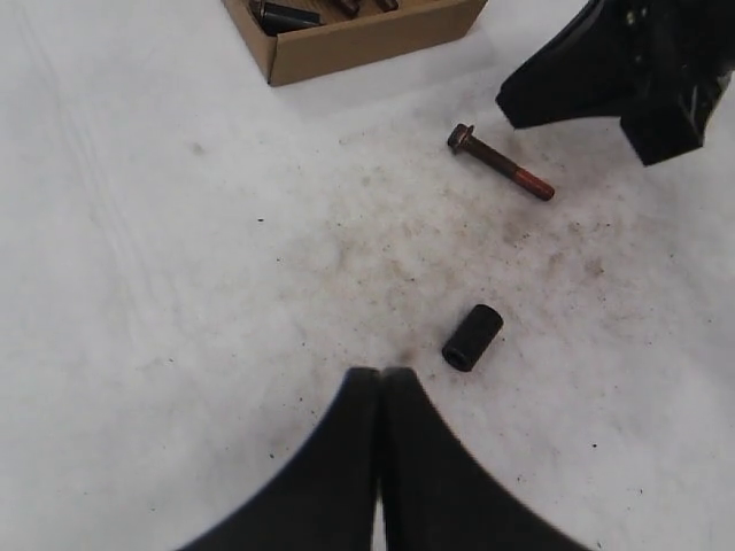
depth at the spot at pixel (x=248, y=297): 0.287 m
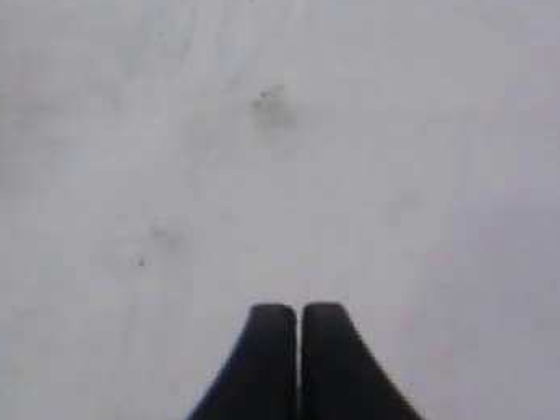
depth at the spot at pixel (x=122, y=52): 0.301 m
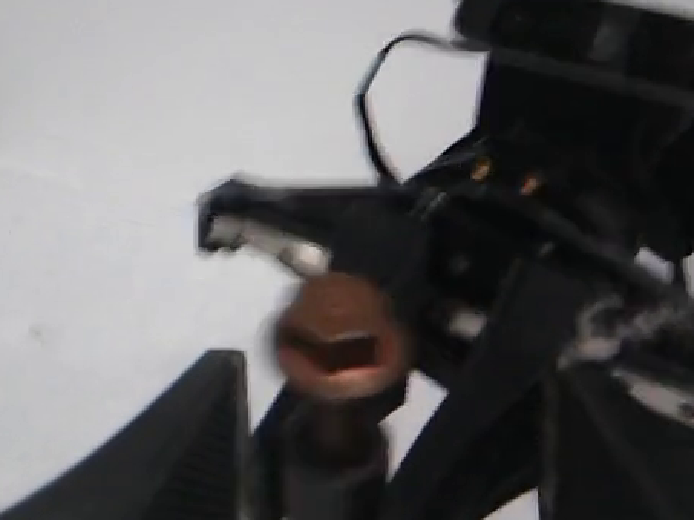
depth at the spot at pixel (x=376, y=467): 0.119 m
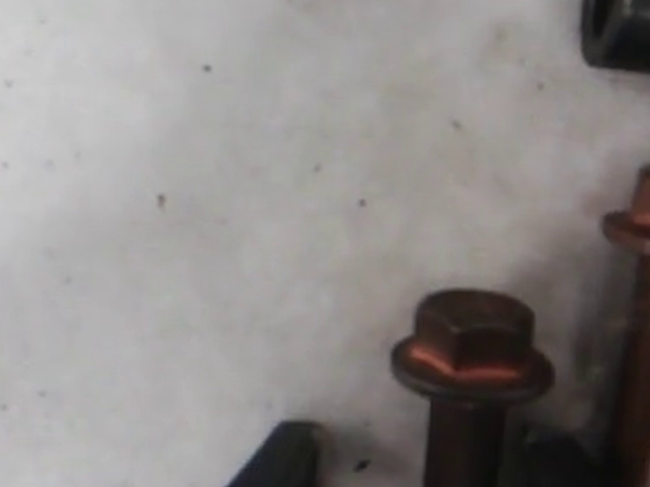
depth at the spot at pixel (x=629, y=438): 0.107 m
